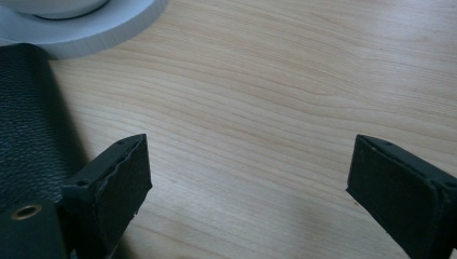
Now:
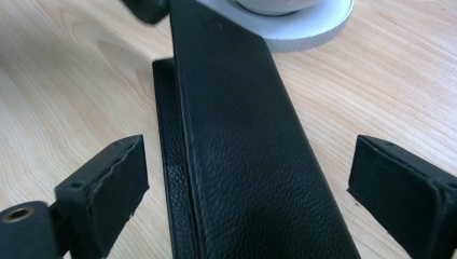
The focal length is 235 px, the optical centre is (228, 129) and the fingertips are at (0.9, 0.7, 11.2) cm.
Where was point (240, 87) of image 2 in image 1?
out of view
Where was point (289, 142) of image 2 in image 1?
[10, 156]
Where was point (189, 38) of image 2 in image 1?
out of view
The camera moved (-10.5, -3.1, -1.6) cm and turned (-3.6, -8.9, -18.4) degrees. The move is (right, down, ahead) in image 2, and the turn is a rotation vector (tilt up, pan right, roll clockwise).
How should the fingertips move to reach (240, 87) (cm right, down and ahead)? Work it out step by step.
In image 1: out of view, so can't triangulate
Depth by eye ~ 13.4 cm
Right of the camera = (x - centre x) * depth / focal length = (240 - 228) * 13.4 / 235 = 0.7 cm
Down from the camera = (y - centre y) * depth / focal length = (87 - 129) * 13.4 / 235 = -2.4 cm
From the fingertips = (right, down, depth) - fingertips = (0.7, -2.4, 13.4) - (0.9, 0.7, 11.2) = (-0.2, -3.1, 2.2) cm
Between the fingers? no
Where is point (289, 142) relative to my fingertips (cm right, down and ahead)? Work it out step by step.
In image 1: (10, 156)
Lens distortion: small
With the camera's turn undone = (10, 156) rotated by (3.6, 8.9, 18.4) degrees = (73, 82)
Disparity in x = 73 - 289 = -216 px
Pixels from centre = 73 - 228 = -155 px
Depth = (focal length * move right - pixels from centre * move ahead) / disparity = (235 * (-10.5) - (-155) * (-1.6)) / (-216) = (-2467.5 - 248) / (-216) = -2715.5 / (-216) = 12.6 cm
Right of the camera = (x - centre x) * depth / focal length = (289 - 228) * 12.6 / 235 = 3.3 cm
Down from the camera = (y - centre y) * depth / focal length = (142 - 129) * 12.6 / 235 = 0.7 cm
From the fingertips = (right, down, depth) - fingertips = (3.3, 0.7, 12.6) - (0.9, 0.7, 11.2) = (2.4, 0.0, 1.4) cm
Between the fingers? maybe
